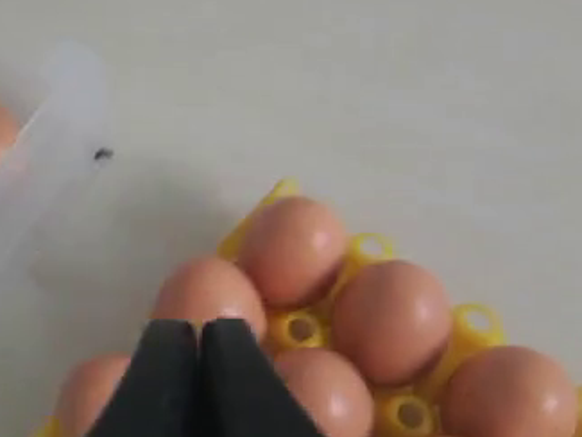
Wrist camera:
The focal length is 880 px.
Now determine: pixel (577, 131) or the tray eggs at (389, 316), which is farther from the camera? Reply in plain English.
Pixel (577, 131) is farther.
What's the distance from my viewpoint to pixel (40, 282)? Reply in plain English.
About 39.1 centimeters from the camera.
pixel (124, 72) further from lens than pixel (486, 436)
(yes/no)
yes
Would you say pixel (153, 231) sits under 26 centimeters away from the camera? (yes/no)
no
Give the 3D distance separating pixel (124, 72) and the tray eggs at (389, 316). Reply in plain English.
It comes to 21.0 centimeters.
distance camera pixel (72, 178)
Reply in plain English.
Pixel (72, 178) sits about 41.6 centimeters away.
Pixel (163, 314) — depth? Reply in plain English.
31.8 centimeters from the camera.
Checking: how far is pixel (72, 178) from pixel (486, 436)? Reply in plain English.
Somewhere around 21.8 centimeters.
